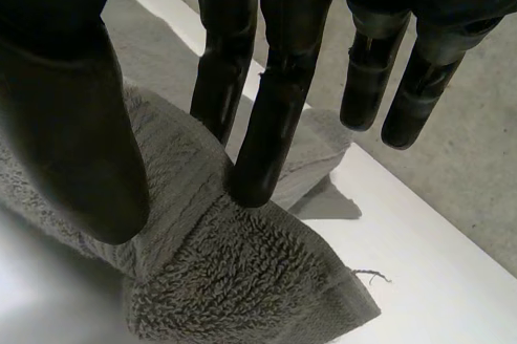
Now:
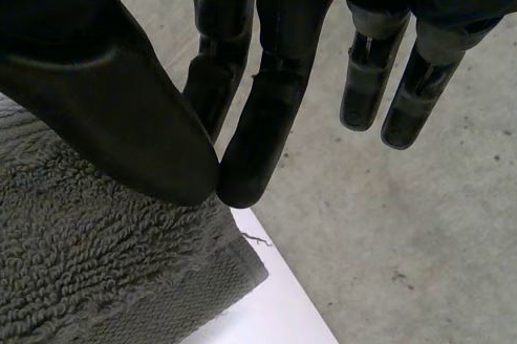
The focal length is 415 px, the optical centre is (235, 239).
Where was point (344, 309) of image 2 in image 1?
[488, 227]
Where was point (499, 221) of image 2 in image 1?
out of view
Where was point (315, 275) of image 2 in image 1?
[454, 205]
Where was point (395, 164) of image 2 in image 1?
[508, 92]
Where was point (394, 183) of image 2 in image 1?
[511, 108]
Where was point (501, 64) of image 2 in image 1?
out of view
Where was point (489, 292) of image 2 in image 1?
out of view
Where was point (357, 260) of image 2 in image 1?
[490, 183]
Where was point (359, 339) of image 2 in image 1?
[508, 248]
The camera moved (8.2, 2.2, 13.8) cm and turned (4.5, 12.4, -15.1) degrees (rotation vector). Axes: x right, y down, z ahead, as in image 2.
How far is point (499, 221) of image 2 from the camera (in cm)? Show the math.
Same point in image 1: out of view, so can't triangulate
Depth by eye ≈ 44.2 cm
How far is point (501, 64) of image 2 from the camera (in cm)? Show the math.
Same point in image 1: out of view, so can't triangulate
Depth by eye ≈ 43.2 cm
